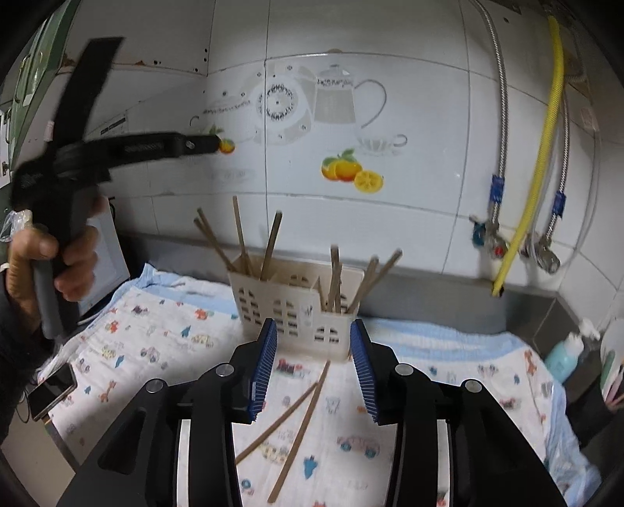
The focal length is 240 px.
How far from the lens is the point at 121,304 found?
448 millimetres

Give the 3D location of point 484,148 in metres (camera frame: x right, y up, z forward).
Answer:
(0.273, 0.183, 0.271)

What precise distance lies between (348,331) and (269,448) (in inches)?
7.73

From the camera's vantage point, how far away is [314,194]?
39.1 cm

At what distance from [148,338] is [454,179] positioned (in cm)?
61.7

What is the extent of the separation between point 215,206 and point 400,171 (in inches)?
13.95

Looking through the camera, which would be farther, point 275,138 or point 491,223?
point 275,138

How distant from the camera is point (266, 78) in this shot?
307 millimetres

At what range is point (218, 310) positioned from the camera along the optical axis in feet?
1.52

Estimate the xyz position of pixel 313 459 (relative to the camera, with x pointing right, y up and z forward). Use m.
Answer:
(0.003, -0.238, 0.223)

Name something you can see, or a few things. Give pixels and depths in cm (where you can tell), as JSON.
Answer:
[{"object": "soap bottle", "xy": [566, 351]}, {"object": "cream slotted utensil holder", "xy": [296, 308], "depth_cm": 32.0}, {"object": "white box", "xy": [101, 265]}, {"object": "phone", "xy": [53, 390]}]

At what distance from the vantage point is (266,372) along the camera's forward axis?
91 millimetres

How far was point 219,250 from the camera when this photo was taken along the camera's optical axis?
31.7 centimetres

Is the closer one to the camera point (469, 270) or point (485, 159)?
point (485, 159)

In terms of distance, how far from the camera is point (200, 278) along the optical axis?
51.9 cm

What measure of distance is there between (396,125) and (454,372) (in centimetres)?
40.8

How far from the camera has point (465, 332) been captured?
406mm

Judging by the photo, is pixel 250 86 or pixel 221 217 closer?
pixel 250 86
